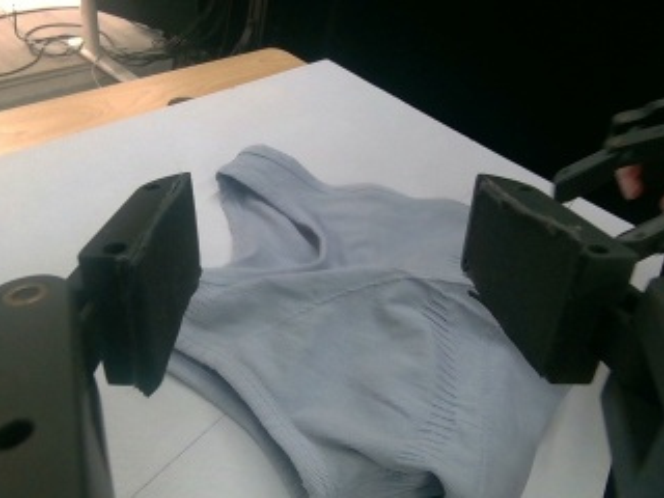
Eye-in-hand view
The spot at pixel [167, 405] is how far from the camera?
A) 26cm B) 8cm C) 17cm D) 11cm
A)
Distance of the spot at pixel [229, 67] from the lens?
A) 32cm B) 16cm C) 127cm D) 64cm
D)
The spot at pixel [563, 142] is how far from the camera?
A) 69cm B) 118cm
B)
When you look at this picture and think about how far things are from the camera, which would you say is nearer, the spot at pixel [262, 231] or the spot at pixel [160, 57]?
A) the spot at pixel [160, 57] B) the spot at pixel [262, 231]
B)
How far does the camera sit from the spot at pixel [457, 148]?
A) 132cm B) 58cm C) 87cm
B)
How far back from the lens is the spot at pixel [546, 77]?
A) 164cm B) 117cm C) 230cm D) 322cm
B)
